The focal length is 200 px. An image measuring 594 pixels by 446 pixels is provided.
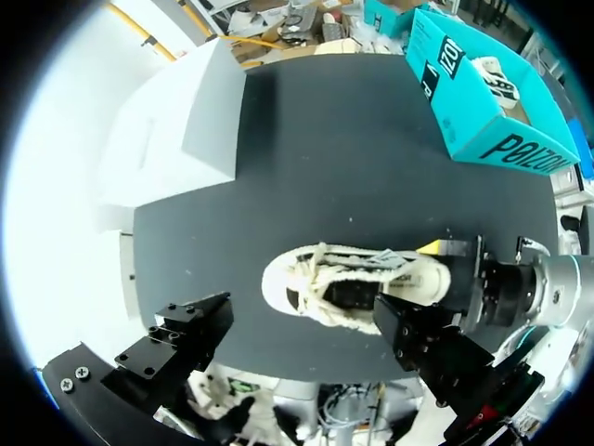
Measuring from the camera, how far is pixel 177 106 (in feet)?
0.684

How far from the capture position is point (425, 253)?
0.237 metres

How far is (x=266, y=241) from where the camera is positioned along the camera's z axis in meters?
0.314

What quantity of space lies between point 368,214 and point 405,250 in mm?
80

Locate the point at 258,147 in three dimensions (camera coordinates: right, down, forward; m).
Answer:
(-0.081, -0.148, 0.332)

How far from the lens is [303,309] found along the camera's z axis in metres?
0.228

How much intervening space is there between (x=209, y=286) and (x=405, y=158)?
417mm

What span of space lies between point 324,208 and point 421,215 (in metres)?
0.156

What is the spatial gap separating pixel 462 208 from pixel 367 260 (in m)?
0.204

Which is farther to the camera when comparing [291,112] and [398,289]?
[291,112]

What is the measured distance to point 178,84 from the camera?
0.714 feet

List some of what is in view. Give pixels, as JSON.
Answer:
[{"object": "laces", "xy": [324, 259]}]

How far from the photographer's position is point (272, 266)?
26.5 cm

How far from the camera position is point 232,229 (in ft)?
1.082

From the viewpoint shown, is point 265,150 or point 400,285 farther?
point 265,150

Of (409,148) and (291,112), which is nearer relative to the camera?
(409,148)

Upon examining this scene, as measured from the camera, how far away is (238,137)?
0.342 meters

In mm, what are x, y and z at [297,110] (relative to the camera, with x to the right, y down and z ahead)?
(-10, -222, 321)
